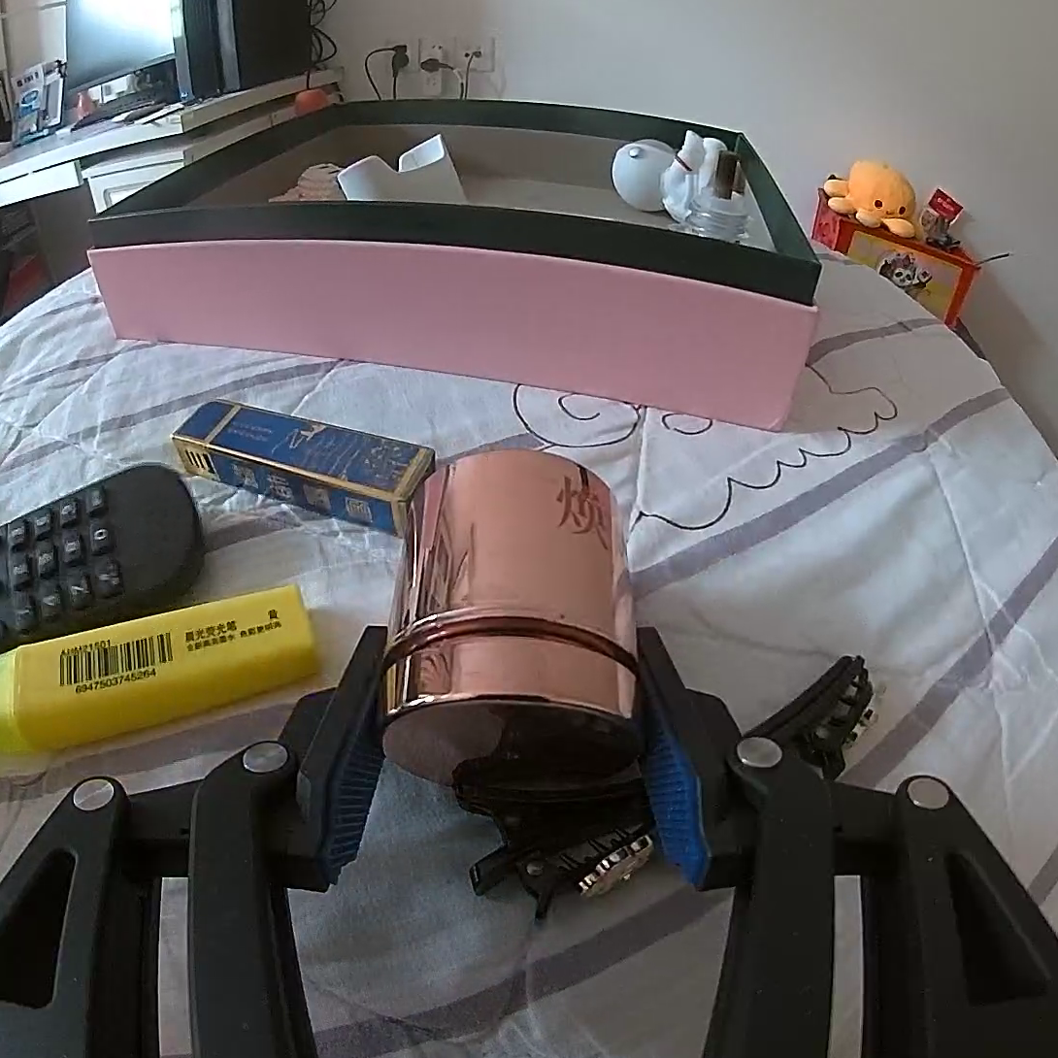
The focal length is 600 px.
1. Scanning the photo from its left edge to its right, does the centre come after or before the remote control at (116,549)?
after
2. If someone looked at this image through the back of the sheet, on which side of the remote control would they see the rose-gold jar, right or left?
left
3. Using a heat-style depth colormap where near is light and far is dark, would the rose-gold jar or the remote control be the darker patch? Answer the rose-gold jar or the remote control.
the remote control
